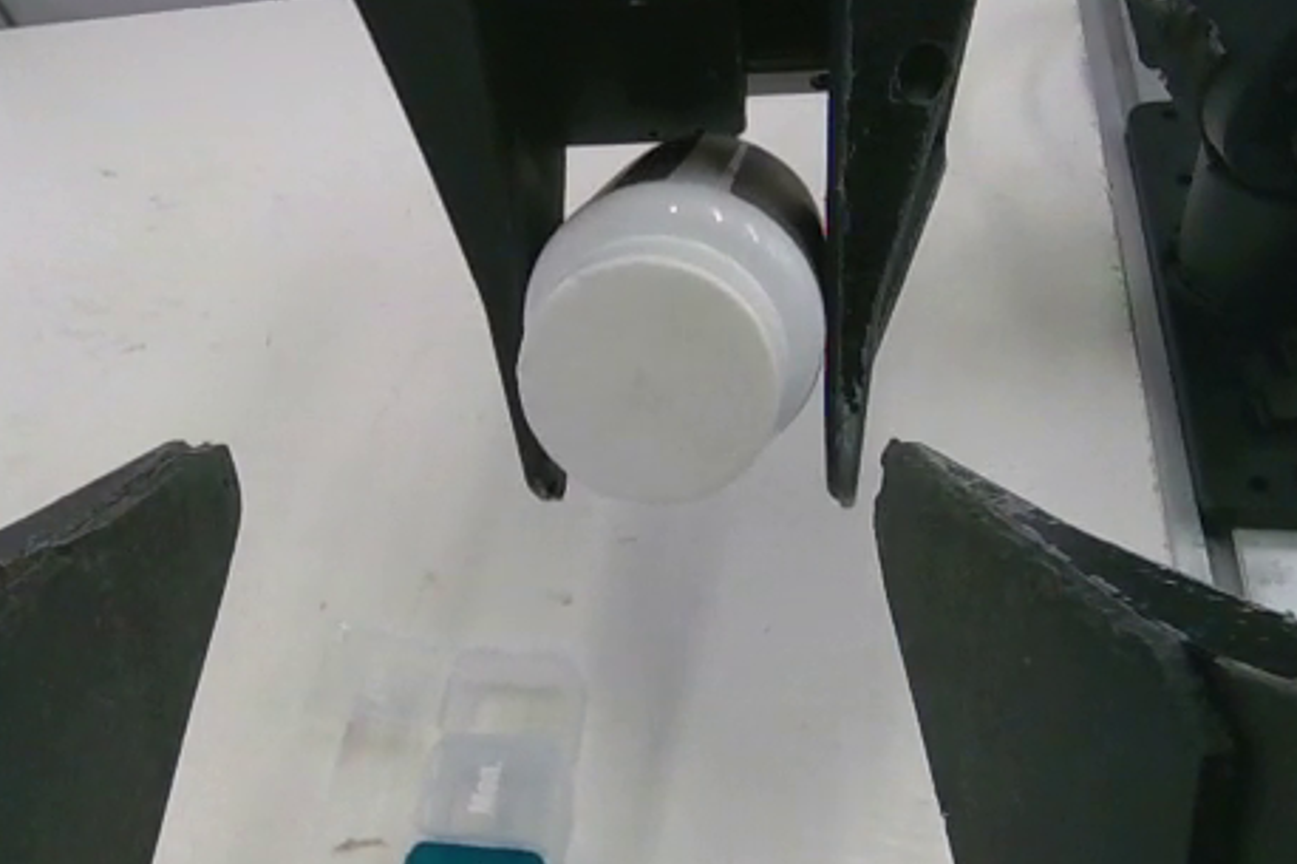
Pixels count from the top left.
Question: distance camera the white round-capped plastic bottle
Report lengths in m.
Answer: 0.160 meters

Question: Does the white round-capped plastic bottle fit in 0.03 meters of space side to side?
Answer: no

